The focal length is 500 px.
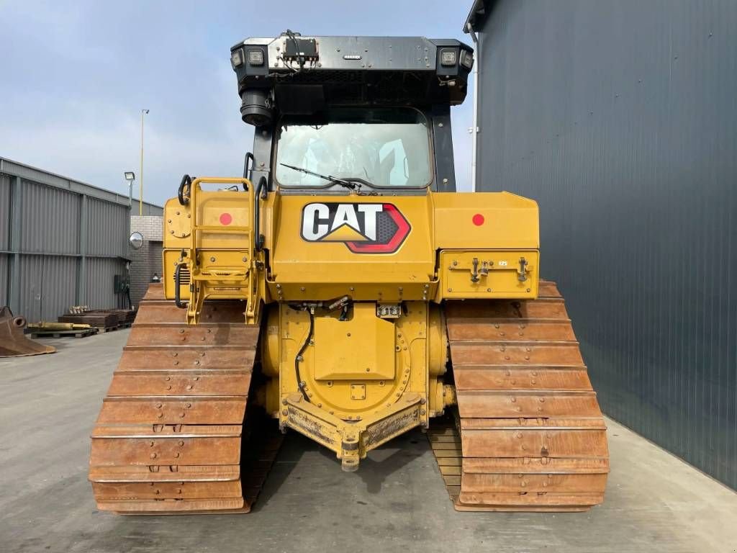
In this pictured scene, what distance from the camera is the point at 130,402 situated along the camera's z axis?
10.3 ft

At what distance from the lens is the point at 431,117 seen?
4148 mm

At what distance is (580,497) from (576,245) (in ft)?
14.3

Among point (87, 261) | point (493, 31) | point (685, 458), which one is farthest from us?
point (87, 261)

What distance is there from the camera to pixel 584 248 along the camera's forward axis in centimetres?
652

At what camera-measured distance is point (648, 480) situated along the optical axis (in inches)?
158

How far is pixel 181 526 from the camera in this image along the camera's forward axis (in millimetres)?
3121

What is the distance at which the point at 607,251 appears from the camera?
595 centimetres

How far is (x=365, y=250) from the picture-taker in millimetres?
3279

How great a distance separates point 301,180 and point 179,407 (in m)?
1.91

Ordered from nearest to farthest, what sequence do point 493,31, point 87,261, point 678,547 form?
point 678,547, point 493,31, point 87,261

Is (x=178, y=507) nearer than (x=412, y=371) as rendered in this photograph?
Yes

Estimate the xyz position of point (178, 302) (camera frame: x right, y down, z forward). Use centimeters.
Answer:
(-117, 16, 309)

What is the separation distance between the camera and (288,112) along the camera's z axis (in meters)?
4.02

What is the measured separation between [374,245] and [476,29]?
10473 mm

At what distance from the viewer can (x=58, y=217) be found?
14602 mm

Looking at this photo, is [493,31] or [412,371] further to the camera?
[493,31]

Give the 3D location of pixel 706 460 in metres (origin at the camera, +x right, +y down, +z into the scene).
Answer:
(2.84, 1.55, 4.22)

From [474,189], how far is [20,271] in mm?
11857

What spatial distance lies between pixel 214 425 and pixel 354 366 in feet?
3.21

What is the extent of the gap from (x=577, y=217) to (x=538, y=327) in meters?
3.69

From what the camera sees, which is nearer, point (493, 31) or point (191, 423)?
point (191, 423)

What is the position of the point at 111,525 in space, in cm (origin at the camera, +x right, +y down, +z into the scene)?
(-162, 157, 318)
